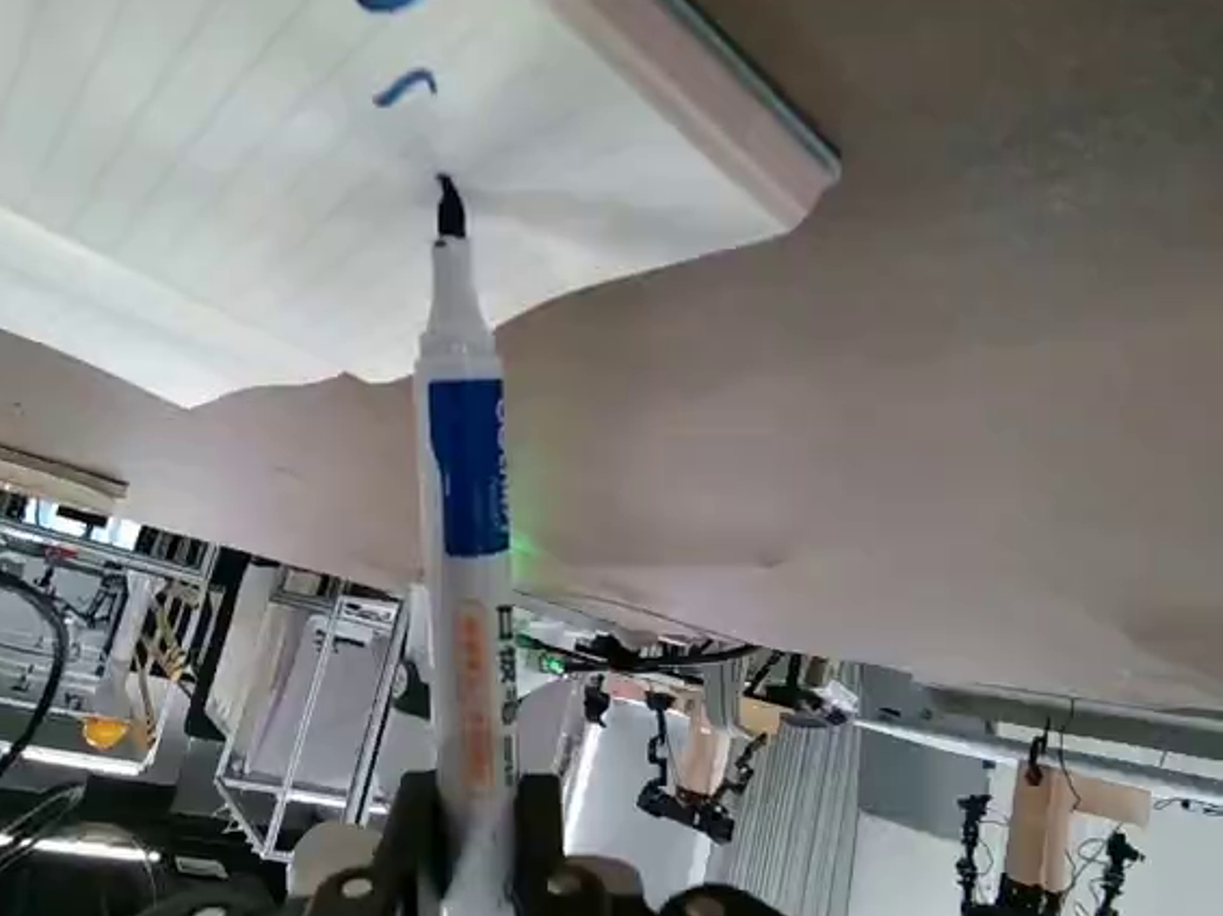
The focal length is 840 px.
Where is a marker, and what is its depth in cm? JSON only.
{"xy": [466, 514], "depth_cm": 12.6}
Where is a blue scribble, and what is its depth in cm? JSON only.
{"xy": [412, 76], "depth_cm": 10.3}
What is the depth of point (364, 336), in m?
0.194
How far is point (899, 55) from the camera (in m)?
0.096
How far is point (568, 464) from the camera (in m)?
0.311
